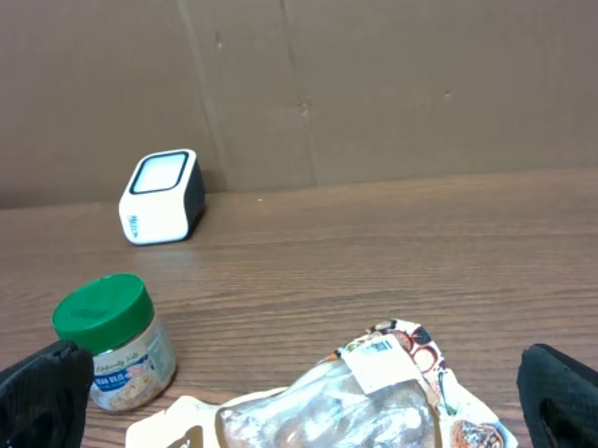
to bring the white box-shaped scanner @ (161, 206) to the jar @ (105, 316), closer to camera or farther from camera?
closer
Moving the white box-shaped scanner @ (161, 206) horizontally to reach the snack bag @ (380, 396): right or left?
right
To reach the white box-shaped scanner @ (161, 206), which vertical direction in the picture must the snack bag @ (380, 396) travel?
up
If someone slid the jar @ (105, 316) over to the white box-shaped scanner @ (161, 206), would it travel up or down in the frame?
up
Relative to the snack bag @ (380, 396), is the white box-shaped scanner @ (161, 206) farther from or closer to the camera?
farther
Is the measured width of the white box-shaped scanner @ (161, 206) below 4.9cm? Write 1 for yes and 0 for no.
0
